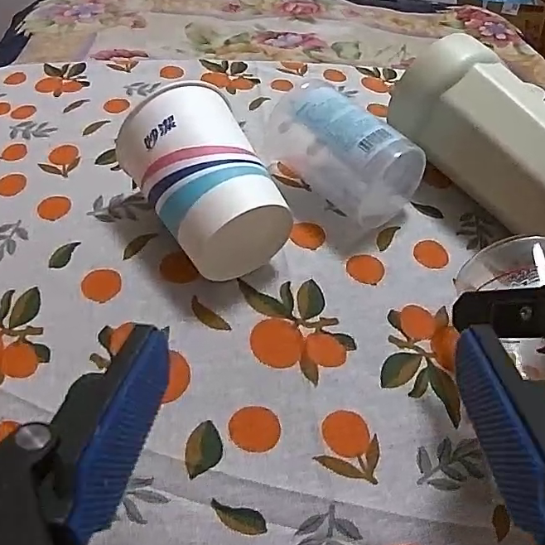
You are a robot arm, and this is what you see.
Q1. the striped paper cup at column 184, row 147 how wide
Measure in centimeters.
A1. 5.5 centimeters

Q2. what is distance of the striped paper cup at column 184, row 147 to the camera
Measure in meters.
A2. 0.231 meters

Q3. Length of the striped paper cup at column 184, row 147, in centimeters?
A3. 10.1 centimeters

